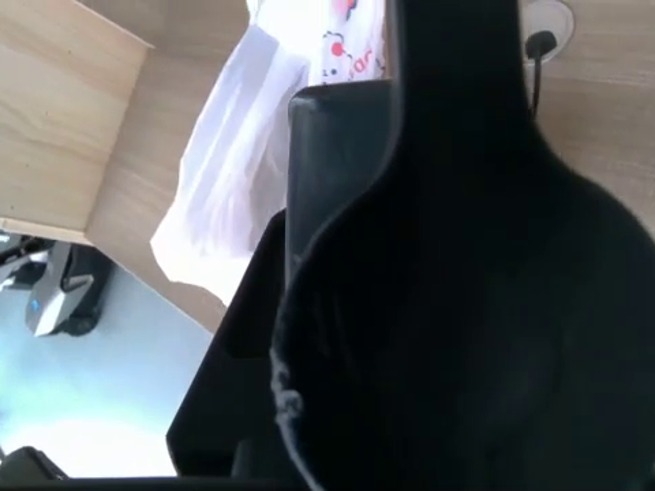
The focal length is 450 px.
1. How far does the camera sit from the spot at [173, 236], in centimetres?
Maybe 47.1 centimetres.
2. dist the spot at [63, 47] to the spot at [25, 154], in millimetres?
Approximately 159 millimetres.
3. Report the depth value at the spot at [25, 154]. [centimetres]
It's 61.9 centimetres away.
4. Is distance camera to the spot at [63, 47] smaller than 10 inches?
no
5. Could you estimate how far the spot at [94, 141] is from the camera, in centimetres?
It's about 68.3 centimetres away.
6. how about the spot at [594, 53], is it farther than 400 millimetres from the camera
no
